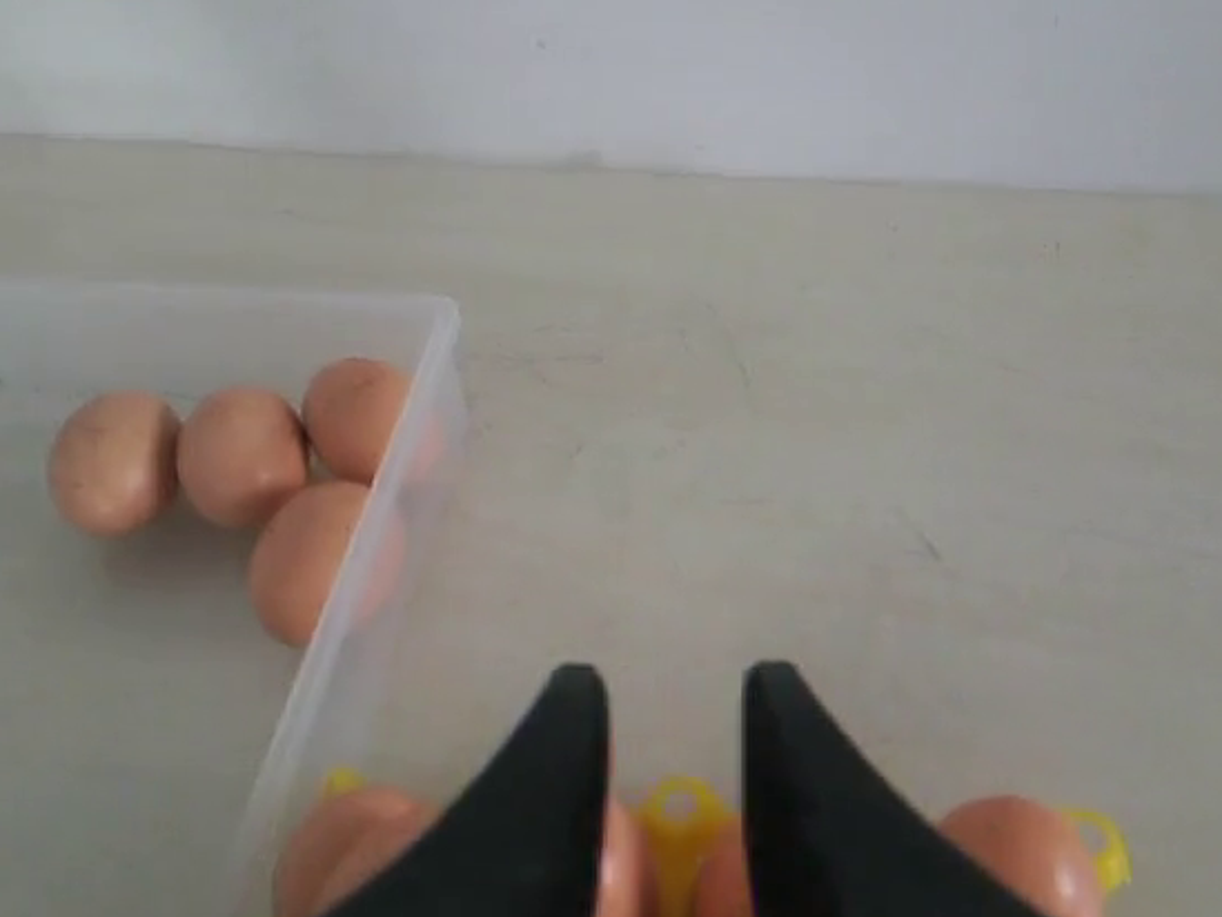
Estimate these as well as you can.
Input: What's the z-distance of the brown egg at pixel (112,475) from the camera? (Unit: centimeters)
Output: 36.7 cm, roughly.
Input: teleop here, will the brown egg at pixel (112,475) fit between the pads at 2 cm open?
Output: no
